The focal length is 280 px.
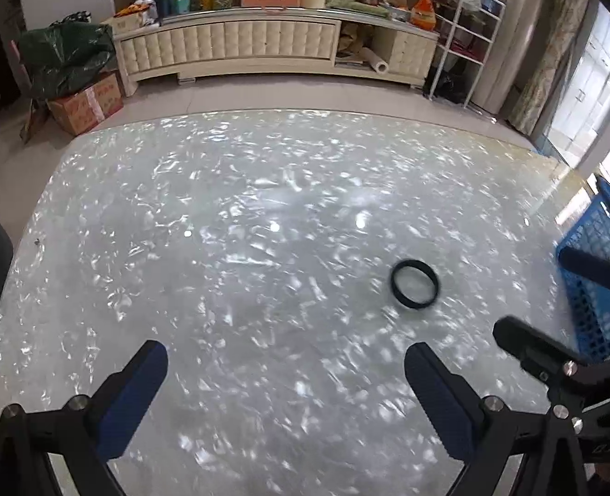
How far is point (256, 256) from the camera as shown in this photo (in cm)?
22.1

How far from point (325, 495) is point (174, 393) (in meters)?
0.12

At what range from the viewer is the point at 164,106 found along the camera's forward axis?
1058 mm

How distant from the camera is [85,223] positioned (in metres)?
0.22

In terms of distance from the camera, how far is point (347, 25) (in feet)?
3.92

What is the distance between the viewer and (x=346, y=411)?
0.540 feet

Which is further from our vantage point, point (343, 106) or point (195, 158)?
point (343, 106)

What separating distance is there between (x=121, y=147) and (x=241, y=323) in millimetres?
271

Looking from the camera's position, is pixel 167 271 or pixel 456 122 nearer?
pixel 167 271

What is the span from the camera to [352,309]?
205mm

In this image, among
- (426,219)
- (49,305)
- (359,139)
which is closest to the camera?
(49,305)

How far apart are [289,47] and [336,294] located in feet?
4.51

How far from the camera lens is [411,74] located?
1.31m

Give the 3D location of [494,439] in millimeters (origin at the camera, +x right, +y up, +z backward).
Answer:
(51, -49, -48)

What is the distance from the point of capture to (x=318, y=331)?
194 mm

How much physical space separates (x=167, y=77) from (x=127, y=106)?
313mm

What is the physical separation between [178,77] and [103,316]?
1.42 metres

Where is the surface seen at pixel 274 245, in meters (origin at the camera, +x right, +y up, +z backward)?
(-0.024, 0.002, -0.227)

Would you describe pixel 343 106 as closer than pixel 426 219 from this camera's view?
No

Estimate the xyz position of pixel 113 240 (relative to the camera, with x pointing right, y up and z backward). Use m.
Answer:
(-0.172, 0.009, -0.211)

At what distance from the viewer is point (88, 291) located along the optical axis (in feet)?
0.59

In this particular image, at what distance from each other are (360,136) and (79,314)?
0.35 meters

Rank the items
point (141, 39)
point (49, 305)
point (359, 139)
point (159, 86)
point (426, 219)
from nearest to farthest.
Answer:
point (49, 305) → point (426, 219) → point (359, 139) → point (141, 39) → point (159, 86)
